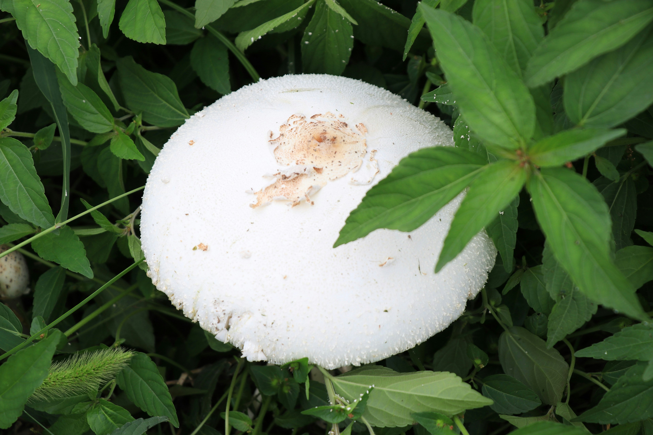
**Question:** Give me the width of the mushroom cap at (300,225), please. [metres]
**Answer:** Approximately 0.151 meters.

**Question:** What's the biggest dimension of the green leaf at (407,394)? [metres]
**Answer:** It measures roughly 0.082 meters.

**Question:** What is the distance between the camera and the mushroom cap at (300,225)? [metres]
**Answer:** 0.279 meters from the camera.

